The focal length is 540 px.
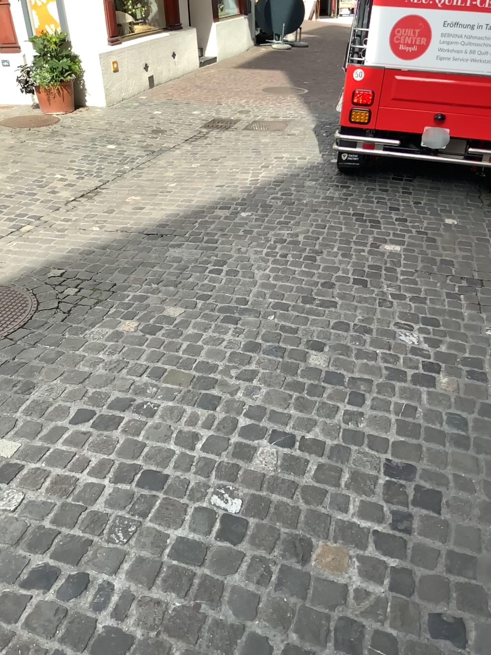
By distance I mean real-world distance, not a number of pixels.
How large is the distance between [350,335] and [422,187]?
2608mm

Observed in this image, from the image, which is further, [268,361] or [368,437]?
[268,361]

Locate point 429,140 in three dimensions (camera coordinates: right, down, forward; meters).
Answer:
(1.40, -1.36, 4.11)

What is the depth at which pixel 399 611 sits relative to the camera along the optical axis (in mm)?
1498

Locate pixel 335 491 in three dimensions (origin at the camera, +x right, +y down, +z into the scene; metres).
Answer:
(0.31, 0.58, 1.85)

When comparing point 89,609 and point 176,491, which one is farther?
point 176,491

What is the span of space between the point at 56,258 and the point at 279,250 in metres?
1.46

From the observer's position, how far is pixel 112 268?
11.1 feet

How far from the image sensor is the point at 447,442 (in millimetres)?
2055

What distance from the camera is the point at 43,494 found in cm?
182

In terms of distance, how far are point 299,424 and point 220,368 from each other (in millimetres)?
485

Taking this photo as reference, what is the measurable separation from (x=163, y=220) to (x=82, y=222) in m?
0.62

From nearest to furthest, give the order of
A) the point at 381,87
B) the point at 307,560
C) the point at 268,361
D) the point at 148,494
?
1. the point at 307,560
2. the point at 148,494
3. the point at 268,361
4. the point at 381,87

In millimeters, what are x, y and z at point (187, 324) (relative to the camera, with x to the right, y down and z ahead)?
(-293, 23, 2758)

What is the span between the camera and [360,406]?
7.32ft

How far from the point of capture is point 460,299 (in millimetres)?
3033

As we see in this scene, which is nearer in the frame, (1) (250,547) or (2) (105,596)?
(2) (105,596)

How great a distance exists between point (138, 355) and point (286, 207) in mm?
2187

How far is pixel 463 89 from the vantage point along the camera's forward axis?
3.90 metres

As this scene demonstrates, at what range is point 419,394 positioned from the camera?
231 cm

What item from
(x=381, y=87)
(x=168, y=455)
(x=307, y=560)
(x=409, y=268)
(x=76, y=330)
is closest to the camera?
(x=307, y=560)

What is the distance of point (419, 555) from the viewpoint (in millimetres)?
1651

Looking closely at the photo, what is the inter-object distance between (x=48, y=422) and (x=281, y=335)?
1.14 m
